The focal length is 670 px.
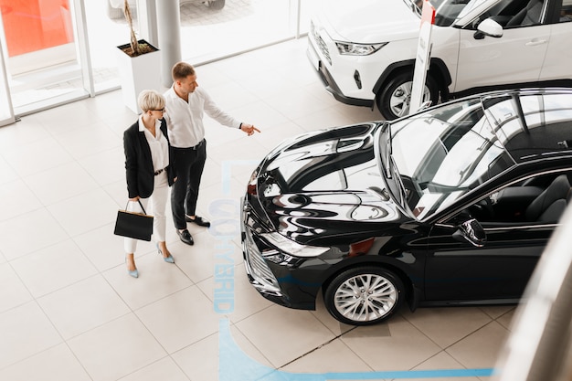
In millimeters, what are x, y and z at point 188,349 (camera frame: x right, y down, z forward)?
(-753, 1231, 5219)

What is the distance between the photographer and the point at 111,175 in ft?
23.7

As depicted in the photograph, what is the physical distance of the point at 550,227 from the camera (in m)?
4.85

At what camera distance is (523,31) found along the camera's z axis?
746 cm

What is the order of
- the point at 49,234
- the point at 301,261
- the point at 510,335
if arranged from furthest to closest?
the point at 49,234 → the point at 301,261 → the point at 510,335

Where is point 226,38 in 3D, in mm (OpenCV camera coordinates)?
(-873, -2213, 9836)

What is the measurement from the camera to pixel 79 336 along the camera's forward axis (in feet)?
17.4

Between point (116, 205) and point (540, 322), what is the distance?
22.0ft

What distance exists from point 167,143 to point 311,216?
50.2 inches

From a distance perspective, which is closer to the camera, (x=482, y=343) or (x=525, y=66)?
(x=482, y=343)

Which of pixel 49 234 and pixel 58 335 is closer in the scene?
pixel 58 335

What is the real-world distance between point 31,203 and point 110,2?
307 centimetres

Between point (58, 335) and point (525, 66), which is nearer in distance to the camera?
point (58, 335)

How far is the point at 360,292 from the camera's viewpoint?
5168 millimetres

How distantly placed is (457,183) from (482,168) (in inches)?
8.3

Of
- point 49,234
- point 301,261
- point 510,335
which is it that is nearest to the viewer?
point 510,335

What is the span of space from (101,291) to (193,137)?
1.55 metres

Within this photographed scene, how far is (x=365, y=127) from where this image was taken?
20.0ft

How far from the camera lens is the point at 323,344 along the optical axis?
5.27m

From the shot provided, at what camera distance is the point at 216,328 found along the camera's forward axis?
541cm

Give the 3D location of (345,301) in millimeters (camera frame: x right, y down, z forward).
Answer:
(464, 864, 5223)

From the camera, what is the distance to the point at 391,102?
7.86 metres

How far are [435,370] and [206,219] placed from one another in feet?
8.72
